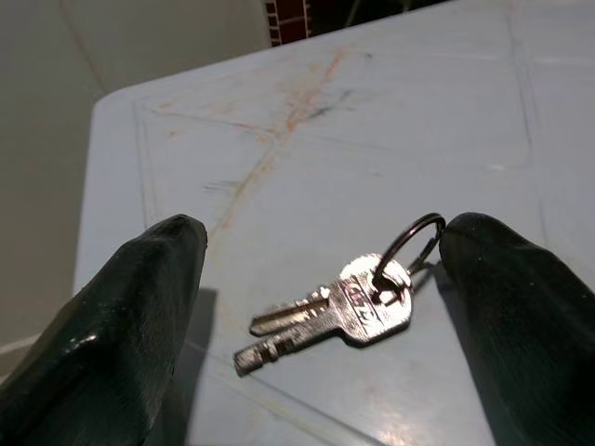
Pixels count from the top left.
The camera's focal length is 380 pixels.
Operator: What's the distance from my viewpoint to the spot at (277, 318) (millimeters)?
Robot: 105 millimeters
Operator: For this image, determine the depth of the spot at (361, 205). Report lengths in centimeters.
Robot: 13.8 centimeters
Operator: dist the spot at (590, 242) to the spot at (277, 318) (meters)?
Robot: 0.095 meters
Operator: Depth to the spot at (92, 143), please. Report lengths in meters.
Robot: 0.209 meters
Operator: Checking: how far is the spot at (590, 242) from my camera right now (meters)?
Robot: 0.111 meters
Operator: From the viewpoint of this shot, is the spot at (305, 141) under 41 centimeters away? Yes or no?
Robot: Yes
